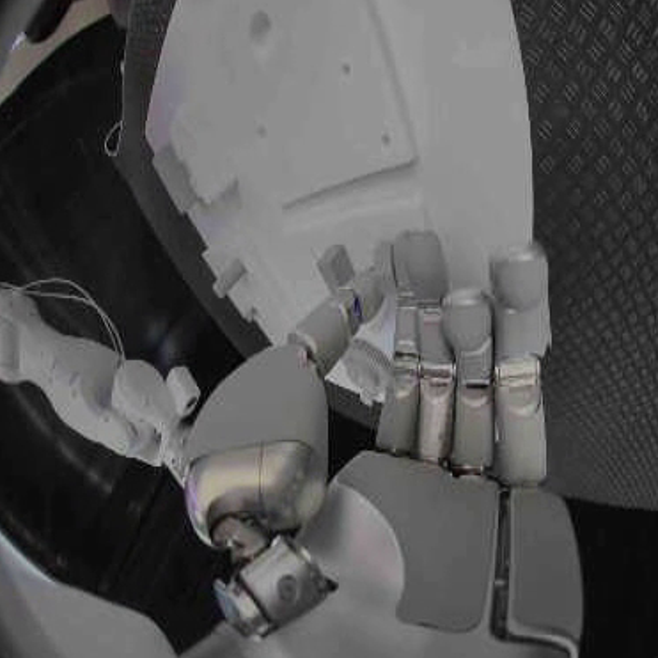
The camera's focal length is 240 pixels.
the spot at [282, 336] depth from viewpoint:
13.5 in.
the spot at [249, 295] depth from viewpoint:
11.7 in.
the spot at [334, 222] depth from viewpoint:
5.5 in.
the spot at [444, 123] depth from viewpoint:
3.0 in.
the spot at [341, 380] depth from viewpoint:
13.2 in.
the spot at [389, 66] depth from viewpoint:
2.8 in.
